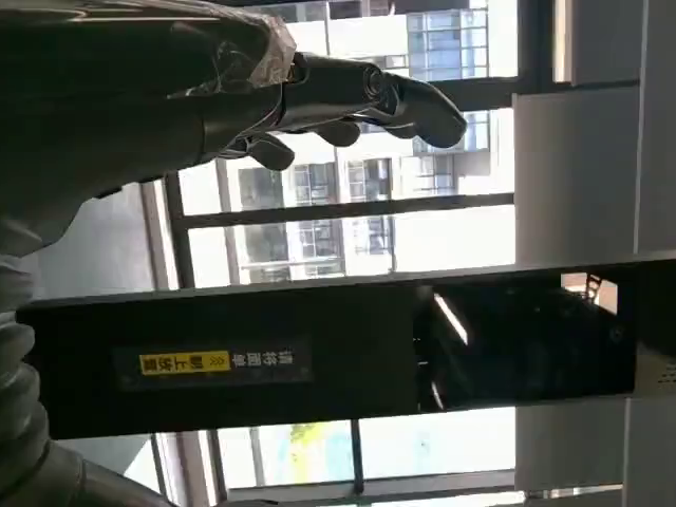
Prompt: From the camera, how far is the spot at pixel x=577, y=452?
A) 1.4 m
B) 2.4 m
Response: B

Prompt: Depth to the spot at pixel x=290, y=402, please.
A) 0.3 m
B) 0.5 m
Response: B

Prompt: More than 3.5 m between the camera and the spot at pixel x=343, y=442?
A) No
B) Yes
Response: A

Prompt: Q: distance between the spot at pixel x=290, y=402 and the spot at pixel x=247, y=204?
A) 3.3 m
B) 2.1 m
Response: B

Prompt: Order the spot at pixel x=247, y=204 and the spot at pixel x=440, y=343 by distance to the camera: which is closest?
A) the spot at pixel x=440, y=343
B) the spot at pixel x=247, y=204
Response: A

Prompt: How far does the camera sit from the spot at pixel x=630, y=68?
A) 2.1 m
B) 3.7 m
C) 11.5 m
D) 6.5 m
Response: A

